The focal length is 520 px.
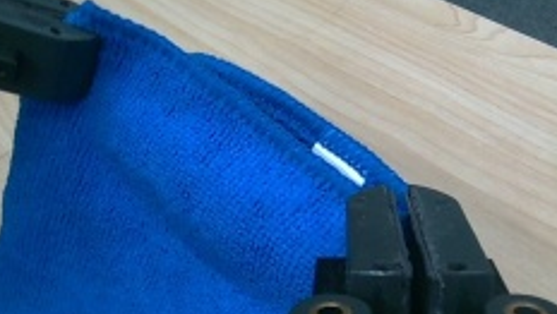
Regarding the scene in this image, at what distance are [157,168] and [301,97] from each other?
17.7cm

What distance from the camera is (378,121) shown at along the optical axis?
0.297 metres

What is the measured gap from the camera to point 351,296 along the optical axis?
0.241 feet

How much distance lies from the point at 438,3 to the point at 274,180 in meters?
0.282

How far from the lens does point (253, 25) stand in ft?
1.226

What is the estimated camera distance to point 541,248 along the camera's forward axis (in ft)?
0.745

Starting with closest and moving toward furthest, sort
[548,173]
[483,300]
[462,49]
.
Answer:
1. [483,300]
2. [548,173]
3. [462,49]

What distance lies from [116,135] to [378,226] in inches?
3.84

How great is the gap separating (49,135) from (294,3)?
25.2 centimetres

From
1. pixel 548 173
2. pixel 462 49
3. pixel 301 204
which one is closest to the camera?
pixel 301 204

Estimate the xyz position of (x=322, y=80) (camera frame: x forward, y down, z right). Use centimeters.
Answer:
(32.6, -4.7, 2.9)

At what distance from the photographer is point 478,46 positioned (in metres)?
0.324

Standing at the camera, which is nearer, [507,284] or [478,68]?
[507,284]

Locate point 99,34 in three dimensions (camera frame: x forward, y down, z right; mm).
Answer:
(156, -34, -49)

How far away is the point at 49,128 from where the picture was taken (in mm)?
167

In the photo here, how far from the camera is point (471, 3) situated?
128.7cm

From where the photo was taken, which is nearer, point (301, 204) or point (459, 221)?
point (459, 221)

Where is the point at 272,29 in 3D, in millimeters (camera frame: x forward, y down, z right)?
(368, -86, -2)

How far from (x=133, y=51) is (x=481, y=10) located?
4.192 ft

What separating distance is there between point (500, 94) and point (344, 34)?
11.2 cm

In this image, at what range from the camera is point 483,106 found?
0.954 ft

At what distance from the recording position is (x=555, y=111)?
10.98 inches

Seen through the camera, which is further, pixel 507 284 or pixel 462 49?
pixel 462 49
